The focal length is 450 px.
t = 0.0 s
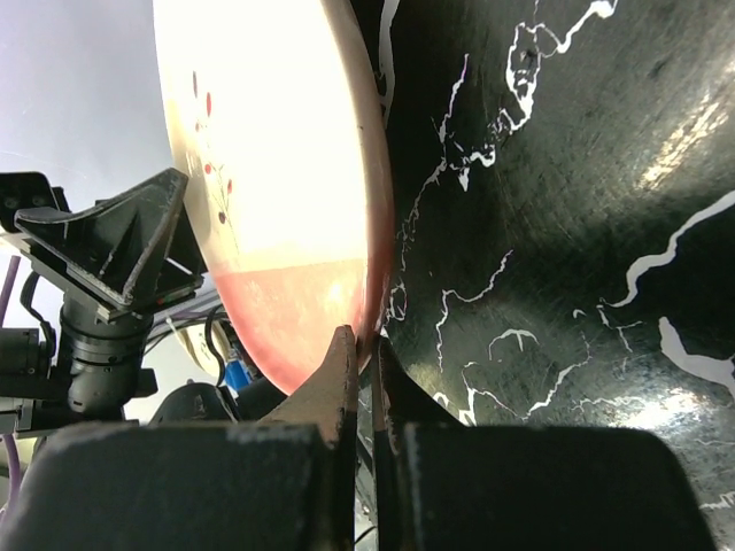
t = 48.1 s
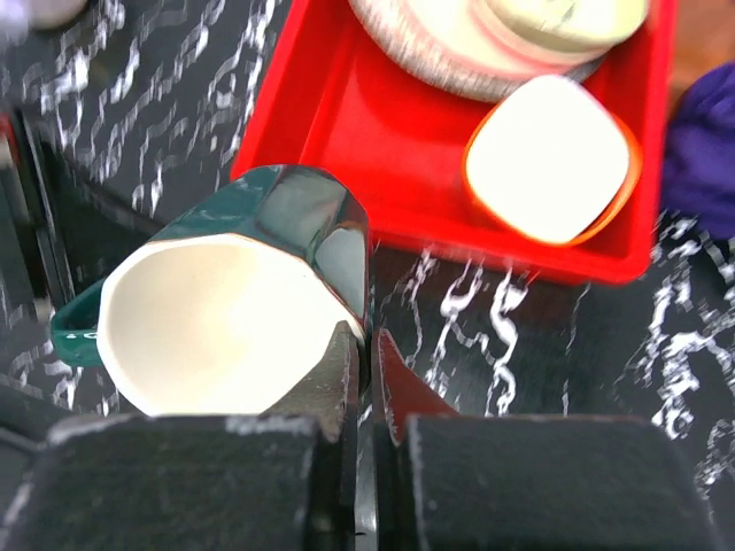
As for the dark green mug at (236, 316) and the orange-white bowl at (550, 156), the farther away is the orange-white bowl.
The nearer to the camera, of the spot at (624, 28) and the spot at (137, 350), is the spot at (137, 350).
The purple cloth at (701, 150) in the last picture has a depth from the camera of 33.5 centimeters.
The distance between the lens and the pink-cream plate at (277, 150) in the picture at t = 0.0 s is 17.5 centimeters.
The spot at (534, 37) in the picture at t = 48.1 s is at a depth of 36.2 centimeters.
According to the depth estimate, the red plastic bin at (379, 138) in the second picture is 40.8 centimeters from the camera.
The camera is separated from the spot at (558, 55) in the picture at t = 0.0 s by 8.3 centimeters.
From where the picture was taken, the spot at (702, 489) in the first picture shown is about 9.7 centimeters away.
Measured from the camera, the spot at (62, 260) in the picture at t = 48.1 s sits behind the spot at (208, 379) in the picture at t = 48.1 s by 8.0 centimeters.
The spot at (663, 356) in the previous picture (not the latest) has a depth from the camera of 9.1 centimeters.
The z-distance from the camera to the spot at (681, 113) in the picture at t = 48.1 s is 36.4 centimeters.
